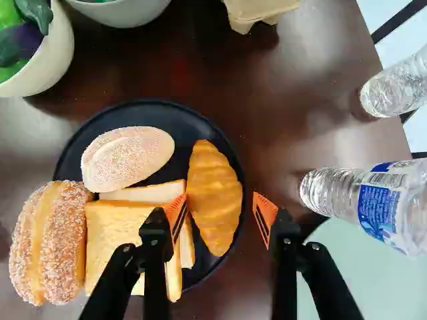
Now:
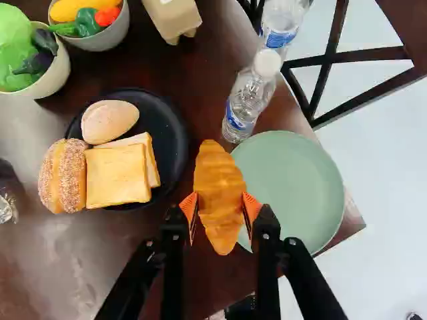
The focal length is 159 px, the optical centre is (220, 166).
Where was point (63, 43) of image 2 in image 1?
[66, 6]
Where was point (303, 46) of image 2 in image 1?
hidden
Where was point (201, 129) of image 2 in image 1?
[267, 182]
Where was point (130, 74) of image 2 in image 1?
[167, 74]
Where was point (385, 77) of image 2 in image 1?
out of view
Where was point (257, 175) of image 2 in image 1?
[341, 267]
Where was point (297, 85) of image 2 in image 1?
hidden
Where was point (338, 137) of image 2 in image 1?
hidden
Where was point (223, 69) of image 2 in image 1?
[315, 87]
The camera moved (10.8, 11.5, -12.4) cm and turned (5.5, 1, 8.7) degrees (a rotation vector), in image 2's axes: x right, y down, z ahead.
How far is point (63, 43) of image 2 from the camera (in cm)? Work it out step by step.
Match in image 1: (66, 6)
Lens distortion: too large to triangulate
Depth by eye ~ 35.4 cm
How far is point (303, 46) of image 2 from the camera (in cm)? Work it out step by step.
Match in image 1: hidden, so can't triangulate
Depth by eye ~ 117.8 cm
